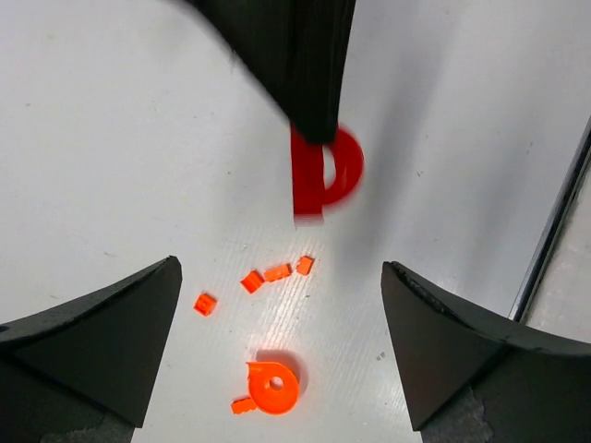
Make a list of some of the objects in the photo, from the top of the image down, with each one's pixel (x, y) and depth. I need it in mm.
small orange block: [304, 266], 334 mm
small orange block: [283, 270], 339 mm
small orange block: [251, 282], 347 mm
small orange block: [204, 304], 355 mm
orange plastic ring: [273, 387], 336 mm
small orange block: [247, 404], 342 mm

